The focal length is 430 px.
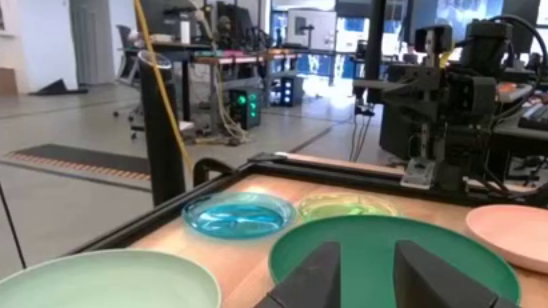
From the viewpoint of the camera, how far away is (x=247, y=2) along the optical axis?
5.647m

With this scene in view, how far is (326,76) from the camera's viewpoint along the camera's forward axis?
5635 mm

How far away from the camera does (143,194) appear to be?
334.0 centimetres

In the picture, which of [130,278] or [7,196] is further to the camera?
[7,196]

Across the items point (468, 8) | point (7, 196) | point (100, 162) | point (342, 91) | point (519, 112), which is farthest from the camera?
point (342, 91)

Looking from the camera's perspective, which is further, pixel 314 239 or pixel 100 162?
pixel 100 162

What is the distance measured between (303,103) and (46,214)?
3.678 metres

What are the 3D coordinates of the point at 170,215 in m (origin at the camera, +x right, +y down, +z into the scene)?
(-0.143, 0.087, 0.621)

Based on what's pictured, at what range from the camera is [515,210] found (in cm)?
63.1

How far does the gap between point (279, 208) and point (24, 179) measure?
347.8 centimetres

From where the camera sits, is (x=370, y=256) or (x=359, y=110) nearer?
(x=370, y=256)

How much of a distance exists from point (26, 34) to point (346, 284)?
21.430 feet

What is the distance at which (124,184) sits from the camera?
11.560 feet

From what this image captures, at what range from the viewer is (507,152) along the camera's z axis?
1.116m

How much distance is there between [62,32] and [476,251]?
661.9cm

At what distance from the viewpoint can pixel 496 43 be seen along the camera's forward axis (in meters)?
0.597

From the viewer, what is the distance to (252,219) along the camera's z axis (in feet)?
1.999

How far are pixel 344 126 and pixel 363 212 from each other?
14.838 ft

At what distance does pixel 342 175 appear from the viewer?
0.820 metres

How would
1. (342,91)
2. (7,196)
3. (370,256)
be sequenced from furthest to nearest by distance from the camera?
1. (342,91)
2. (7,196)
3. (370,256)

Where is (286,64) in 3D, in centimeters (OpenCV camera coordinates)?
(17.4, -113.6, 568.1)

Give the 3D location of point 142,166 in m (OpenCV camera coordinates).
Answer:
(-1.139, 0.115, 3.948)

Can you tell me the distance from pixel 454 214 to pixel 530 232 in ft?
0.385
